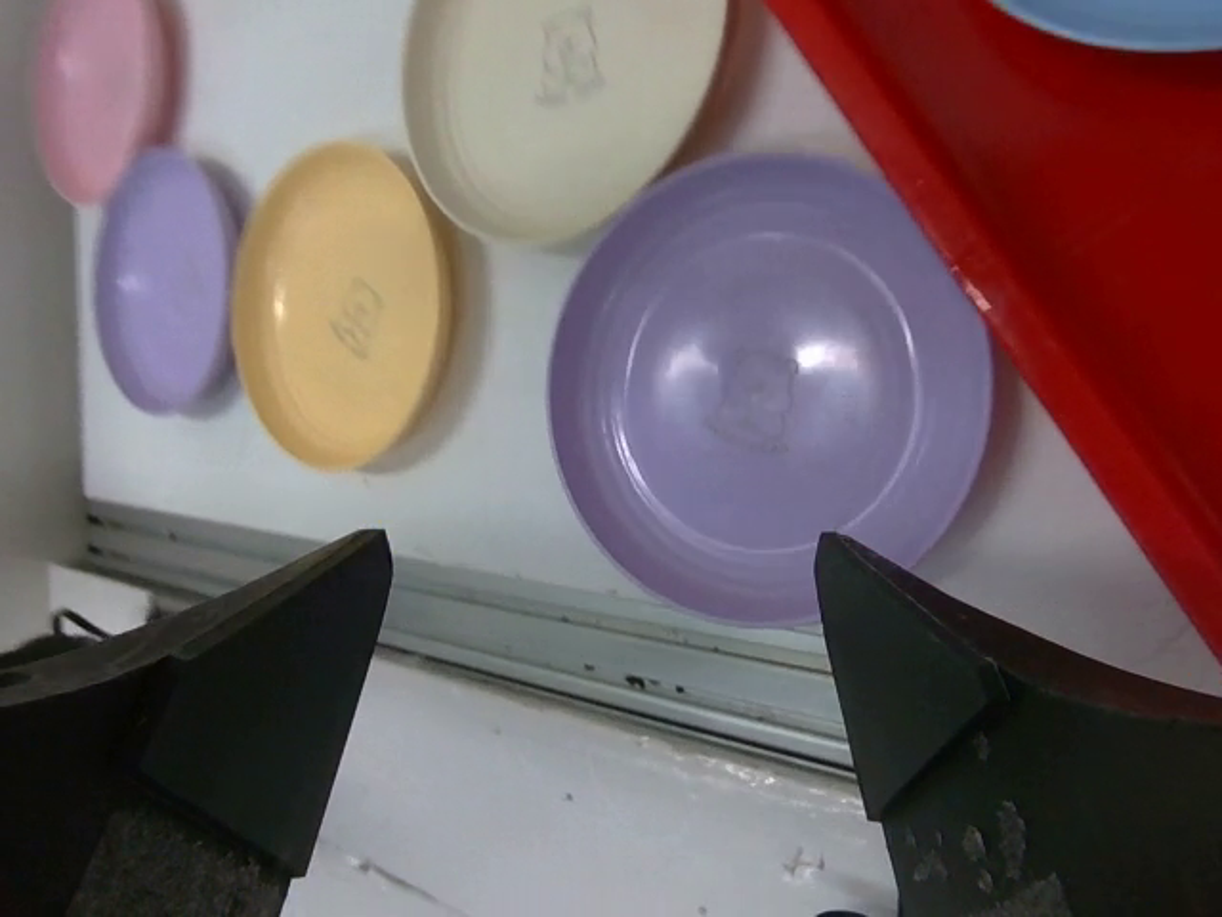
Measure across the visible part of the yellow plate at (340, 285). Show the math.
Actual size ≈ 19.8 cm
Opposite edges: (341, 144), (341, 469)
Size in the image = 469 - 144 = 325 px
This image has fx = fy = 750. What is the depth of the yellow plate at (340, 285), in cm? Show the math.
Depth = focal length * actual size / size in the image = 750 * 19.8 / 325 = 45.7 cm
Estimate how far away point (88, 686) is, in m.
0.071
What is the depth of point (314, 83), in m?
0.487
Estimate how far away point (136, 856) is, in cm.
7.5
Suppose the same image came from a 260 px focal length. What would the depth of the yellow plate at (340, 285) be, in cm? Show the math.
Depth = focal length * actual size / size in the image = 260 * 19.8 / 325 = 15.8 cm
